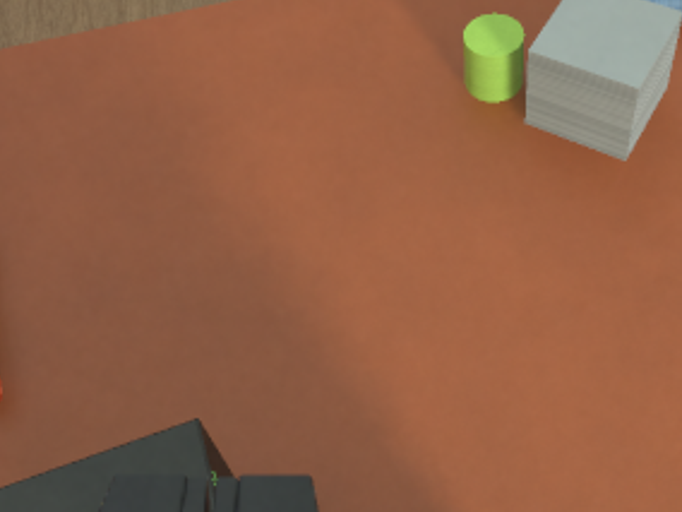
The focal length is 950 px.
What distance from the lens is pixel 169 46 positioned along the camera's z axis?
400 millimetres

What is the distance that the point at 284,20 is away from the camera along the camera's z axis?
0.399m

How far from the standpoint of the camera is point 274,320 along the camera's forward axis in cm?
32.4

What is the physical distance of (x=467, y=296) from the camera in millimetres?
320

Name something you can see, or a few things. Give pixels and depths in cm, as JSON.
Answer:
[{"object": "block", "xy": [601, 68], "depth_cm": 31.3}, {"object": "cylinder", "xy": [493, 56], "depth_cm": 34.0}]

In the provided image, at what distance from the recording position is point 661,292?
0.312 m
